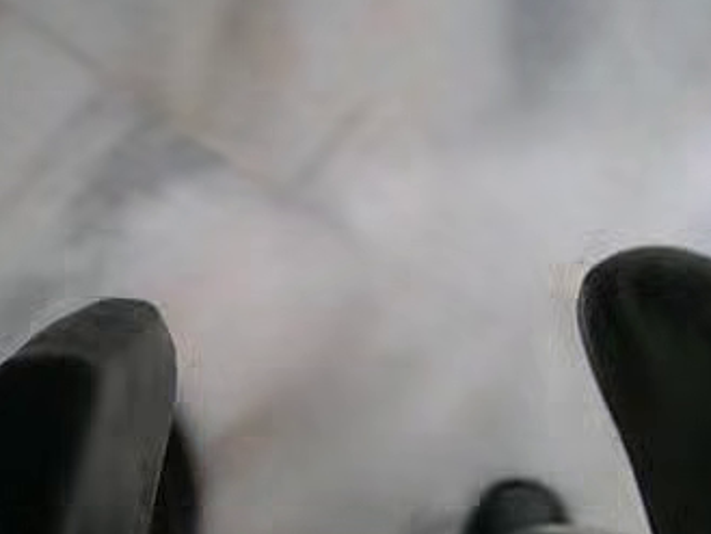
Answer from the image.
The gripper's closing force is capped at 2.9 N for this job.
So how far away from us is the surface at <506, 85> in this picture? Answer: 628 mm
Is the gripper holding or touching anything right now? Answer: No, the gripper doesn't appear to be holding or touching anything.
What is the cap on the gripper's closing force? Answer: 2.9 N
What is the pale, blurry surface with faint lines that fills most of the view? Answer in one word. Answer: Floor
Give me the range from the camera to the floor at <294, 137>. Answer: 652 mm
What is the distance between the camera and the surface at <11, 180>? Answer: 714 mm
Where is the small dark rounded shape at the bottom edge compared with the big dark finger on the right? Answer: It is to the left of the right finger, and lower down in the view.
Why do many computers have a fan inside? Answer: The fan moves air over hot parts to keep them from overheating.
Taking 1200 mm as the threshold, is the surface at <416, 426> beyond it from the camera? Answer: no
